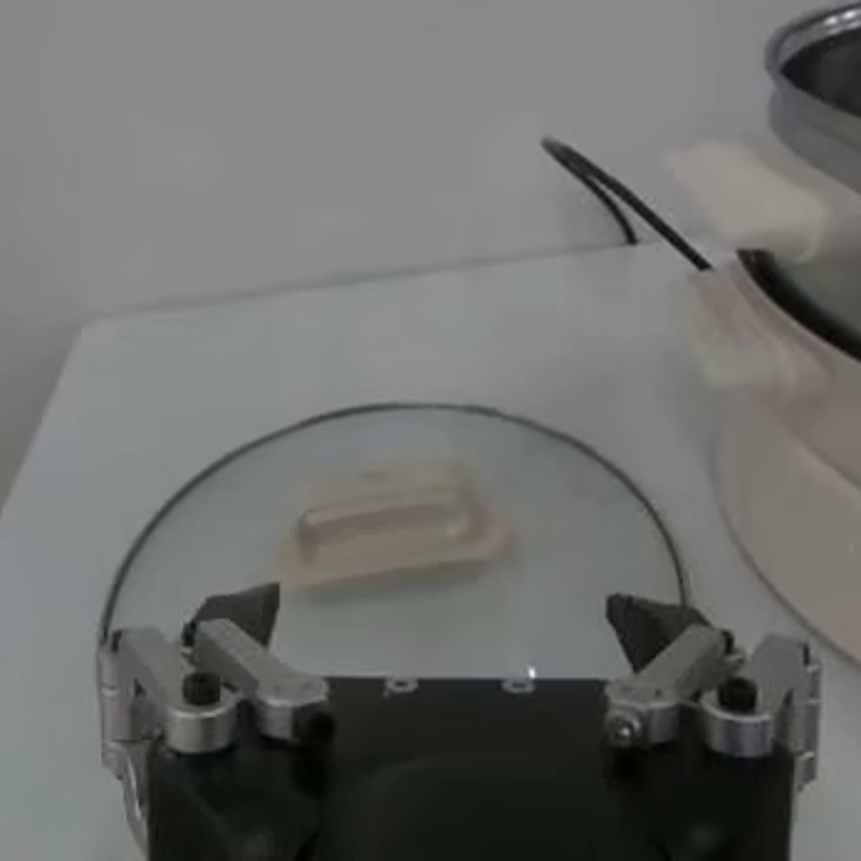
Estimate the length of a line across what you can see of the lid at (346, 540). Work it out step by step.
Actual span ≈ 27.2 cm
Opposite edges: (139, 540), (669, 540)
Apparent span = 669 - 139 = 530 px
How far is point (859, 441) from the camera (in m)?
0.290
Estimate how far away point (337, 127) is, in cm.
57.1
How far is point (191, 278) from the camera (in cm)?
62.3
